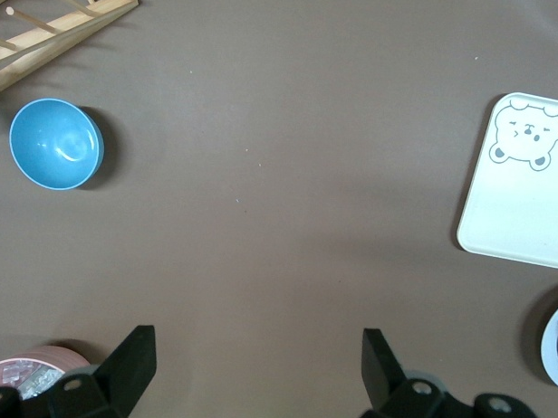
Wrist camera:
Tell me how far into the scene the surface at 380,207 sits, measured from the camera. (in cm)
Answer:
roughly 59.3 cm
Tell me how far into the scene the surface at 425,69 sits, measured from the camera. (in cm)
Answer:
roughly 55.4 cm
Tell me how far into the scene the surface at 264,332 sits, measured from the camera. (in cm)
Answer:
roughly 63.3 cm
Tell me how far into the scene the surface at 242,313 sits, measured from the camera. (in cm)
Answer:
roughly 62.7 cm
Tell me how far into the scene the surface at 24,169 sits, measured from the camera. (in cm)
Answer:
roughly 53.9 cm
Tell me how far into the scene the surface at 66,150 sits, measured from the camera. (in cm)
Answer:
roughly 56.7 cm
